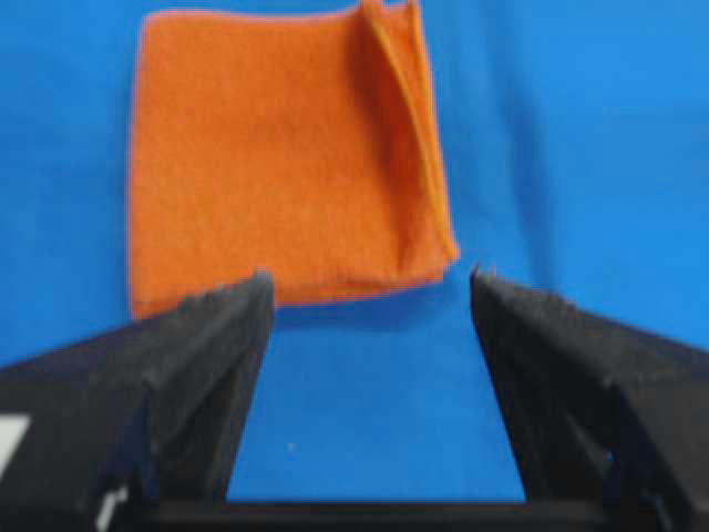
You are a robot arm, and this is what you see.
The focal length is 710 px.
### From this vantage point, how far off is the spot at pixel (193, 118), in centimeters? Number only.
33.9

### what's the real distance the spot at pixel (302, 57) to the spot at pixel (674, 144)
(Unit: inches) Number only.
7.2

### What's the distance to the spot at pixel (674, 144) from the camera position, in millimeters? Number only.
328

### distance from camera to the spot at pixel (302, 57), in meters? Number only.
0.348

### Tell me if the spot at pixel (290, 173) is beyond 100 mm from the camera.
yes

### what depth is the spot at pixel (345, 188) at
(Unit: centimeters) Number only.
32.1

